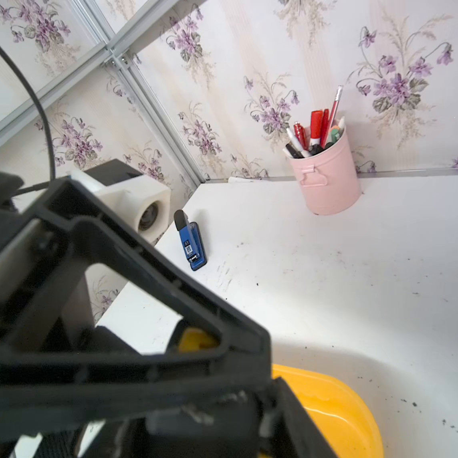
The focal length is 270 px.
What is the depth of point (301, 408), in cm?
6.9
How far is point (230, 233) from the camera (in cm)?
58.2
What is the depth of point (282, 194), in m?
0.572
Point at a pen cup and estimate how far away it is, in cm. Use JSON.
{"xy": [325, 172], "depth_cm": 41.8}
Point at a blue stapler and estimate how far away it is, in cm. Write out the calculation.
Pixel: (189, 233)
Edges: (182, 210), (200, 267)
Size in the image = sqrt((200 - 182)**2 + (267 - 210)**2) = 60 px
Actual size ~ 13.8 cm
Distance from the camera = focal length * actual size / size in the image = 270 * 13.8 / 60 = 62.1 cm
